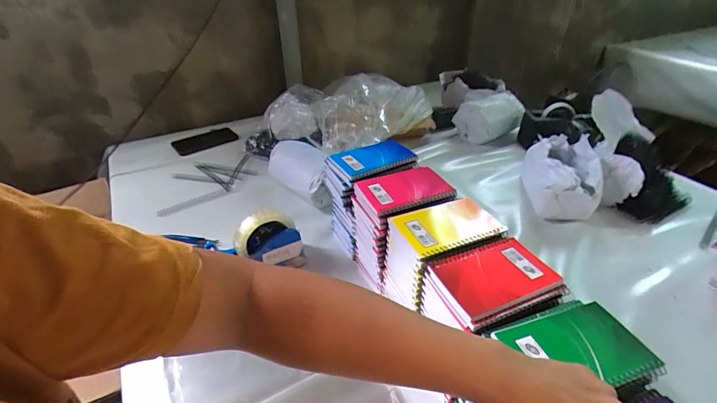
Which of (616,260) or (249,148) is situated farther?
(249,148)

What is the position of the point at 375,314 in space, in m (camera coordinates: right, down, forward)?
(0.013, 0.087, 0.281)

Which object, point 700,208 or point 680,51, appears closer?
point 700,208

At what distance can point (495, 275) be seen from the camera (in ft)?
1.424

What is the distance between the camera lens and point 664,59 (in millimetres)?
1873

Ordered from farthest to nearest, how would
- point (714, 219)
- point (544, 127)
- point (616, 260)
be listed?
point (544, 127), point (714, 219), point (616, 260)

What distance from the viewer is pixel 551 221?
780 mm

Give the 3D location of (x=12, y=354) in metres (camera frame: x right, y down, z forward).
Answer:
(-0.175, 0.077, 0.185)

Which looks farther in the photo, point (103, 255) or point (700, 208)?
point (700, 208)

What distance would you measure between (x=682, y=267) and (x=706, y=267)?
4.4 centimetres

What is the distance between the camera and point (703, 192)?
0.810m

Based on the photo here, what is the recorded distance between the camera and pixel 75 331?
198 mm

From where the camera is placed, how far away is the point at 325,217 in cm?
76.7

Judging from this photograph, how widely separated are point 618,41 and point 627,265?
2112mm

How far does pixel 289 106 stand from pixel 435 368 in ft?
2.556

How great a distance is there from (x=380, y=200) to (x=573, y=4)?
1827 millimetres

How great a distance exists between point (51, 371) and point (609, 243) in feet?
2.756

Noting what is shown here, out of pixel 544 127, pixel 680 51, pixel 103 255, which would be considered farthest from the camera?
pixel 680 51

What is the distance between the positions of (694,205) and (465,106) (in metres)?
0.573

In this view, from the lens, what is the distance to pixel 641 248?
71.0 centimetres

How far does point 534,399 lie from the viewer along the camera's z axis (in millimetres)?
251

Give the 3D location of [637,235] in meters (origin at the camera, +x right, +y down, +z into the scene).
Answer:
(0.574, 0.069, 0.754)

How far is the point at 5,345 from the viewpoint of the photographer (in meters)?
0.180
